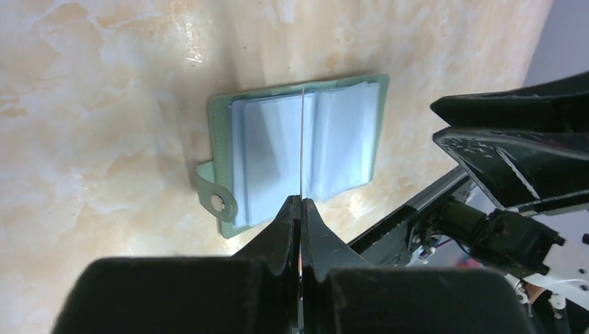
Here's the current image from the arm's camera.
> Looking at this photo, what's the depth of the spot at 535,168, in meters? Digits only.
0.186
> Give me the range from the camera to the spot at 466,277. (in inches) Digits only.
1.2
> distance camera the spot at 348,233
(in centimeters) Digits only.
34.4
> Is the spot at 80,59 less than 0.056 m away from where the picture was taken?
no
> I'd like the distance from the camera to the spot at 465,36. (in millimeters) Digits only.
345
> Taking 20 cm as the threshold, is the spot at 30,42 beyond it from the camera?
no
